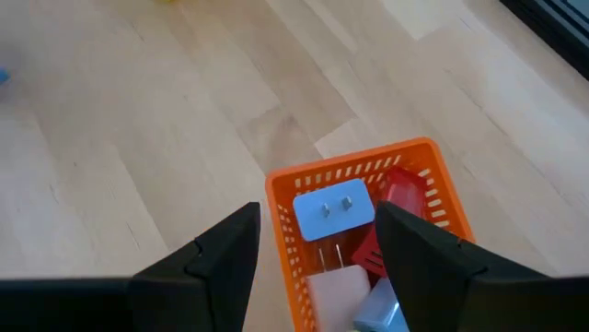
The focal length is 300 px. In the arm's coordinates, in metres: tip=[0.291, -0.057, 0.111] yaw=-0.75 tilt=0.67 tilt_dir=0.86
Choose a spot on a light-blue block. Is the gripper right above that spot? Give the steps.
Light-blue block: pixel (319, 225)
Spot straight below the gripper: (315, 233)
Offset right in the picture ≈ 0.003 m
Offset up in the picture ≈ 0.004 m
Picture right, in the arm's axes = (cos(yaw), sin(yaw)) = (cos(-0.75), sin(-0.75)) = (0.732, -0.682)
Picture up, in the arm's axes = (-sin(yaw), cos(yaw)) = (0.682, 0.732)
Move = offset right · picture right + offset up · picture up = 0.003 · (0.732, -0.682) + 0.004 · (0.682, 0.732) = (0.005, 0.001) m
New position = tip + move = (0.291, -0.057) + (0.005, 0.001) = (0.296, -0.056) m
Length of the move = √(0.005² + 0.001²) = 0.005 m
Lined up (within 0.02 m)? 0.005 < 0.02, so yes
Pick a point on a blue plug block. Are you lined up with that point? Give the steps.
Blue plug block: pixel (379, 317)
Spot straight below the gripper: (315, 233)
Offset right in the picture ≈ 0.035 m
Offset up in the picture ≈ -0.044 m
Picture right, in the arm's axes = (cos(yaw), sin(yaw)) = (cos(-0.75), sin(-0.75)) = (0.732, -0.682)
Picture up, in the arm's axes = (-sin(yaw), cos(yaw)) = (0.682, 0.732)
Move = offset right · picture right + offset up · picture up = 0.035 · (0.732, -0.682) + (-0.044) · (0.682, 0.732) = (-0.004, -0.056) m
New position = tip + move = (0.291, -0.057) + (-0.004, -0.056) = (0.287, -0.113) m
Length of the move = √((-0.004)² + (-0.056)²) = 0.056 m
Lined up (within 0.02 m)? 0.056 ≥ 0.02, so no
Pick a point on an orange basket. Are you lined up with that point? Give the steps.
Orange basket: pixel (414, 155)
Spot straight below the gripper: (315, 233)
Offset right in the picture ≈ 0.067 m
Offset up in the picture ≈ 0.051 m
Picture right, in the arm's axes = (cos(yaw), sin(yaw)) = (cos(-0.75), sin(-0.75)) = (0.732, -0.682)
Picture up, in the arm's axes = (-sin(yaw), cos(yaw)) = (0.682, 0.732)
Move = offset right · picture right + offset up · picture up = 0.067 · (0.732, -0.682) + 0.051 · (0.682, 0.732) = (0.084, -0.008) m
New position = tip + move = (0.291, -0.057) + (0.084, -0.008) = (0.375, -0.065) m
Length of the move = √(0.084² + (-0.008)²) = 0.084 m
Lined up (within 0.02 m)? 0.084 ≥ 0.02, so no
